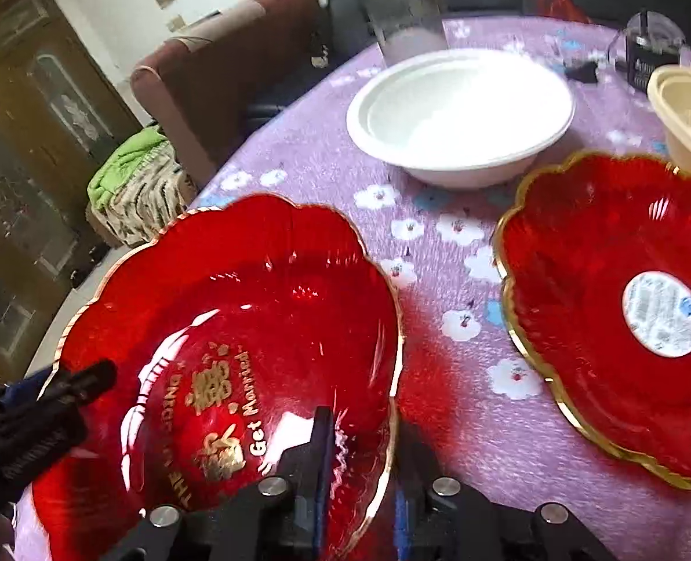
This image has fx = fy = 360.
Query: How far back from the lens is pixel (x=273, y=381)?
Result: 157 mm
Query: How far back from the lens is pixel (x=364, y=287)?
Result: 142 mm
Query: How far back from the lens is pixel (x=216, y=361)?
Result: 174 mm
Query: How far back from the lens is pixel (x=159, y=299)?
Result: 196 mm
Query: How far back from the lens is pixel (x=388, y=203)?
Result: 204 mm
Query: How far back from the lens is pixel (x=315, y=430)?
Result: 99 mm
